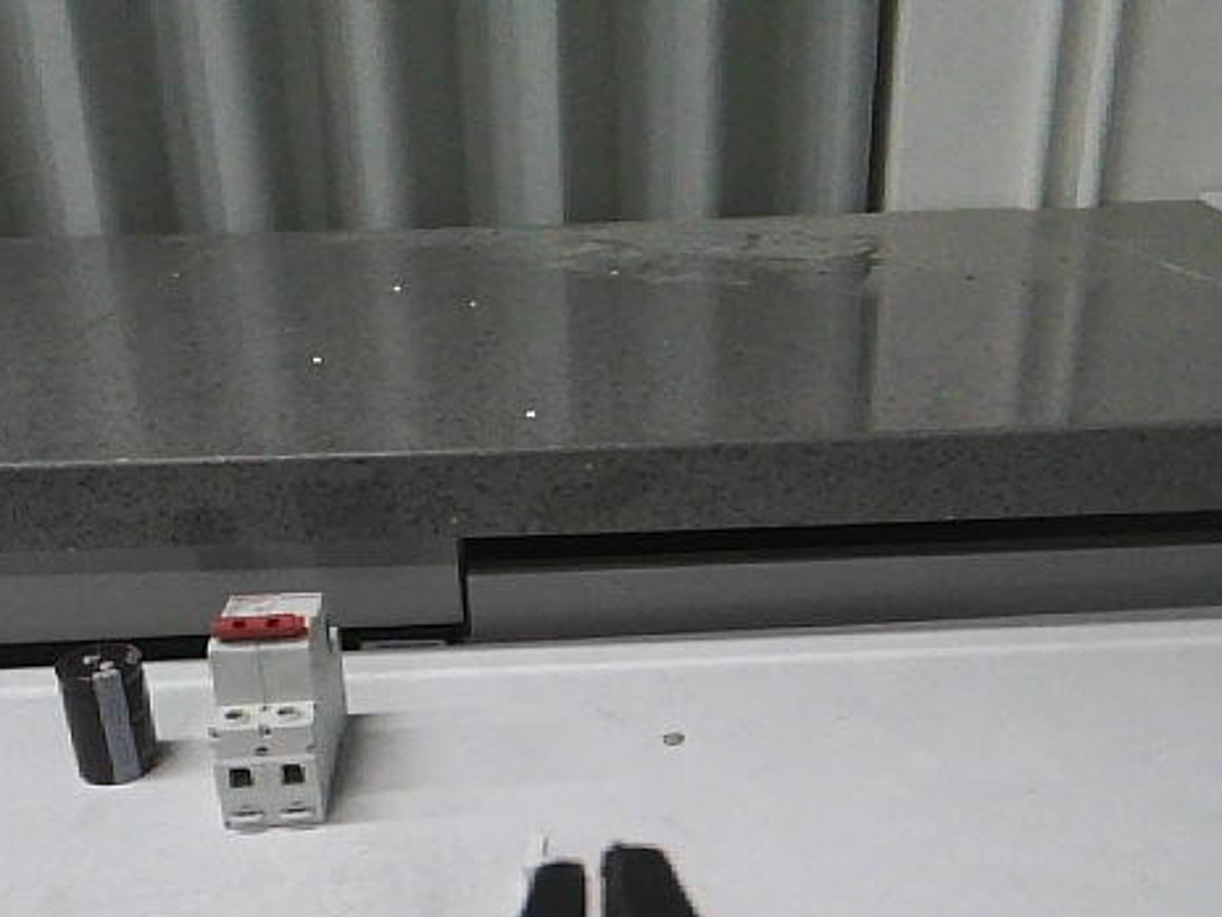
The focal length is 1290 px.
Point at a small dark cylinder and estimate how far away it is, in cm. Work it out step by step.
Location: (106, 699)
Edge pixels: (95, 644), (119, 781)
Apparent size = √((119 − 95)² + (781 − 644)²) = 139 px
Actual size ≈ 5.2 cm
Depth = focal length × actual size / apparent size = 1290 × 5.2 / 139 = 48.3 cm
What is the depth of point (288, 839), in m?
0.455
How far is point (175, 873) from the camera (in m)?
0.440
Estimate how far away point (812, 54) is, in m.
1.094
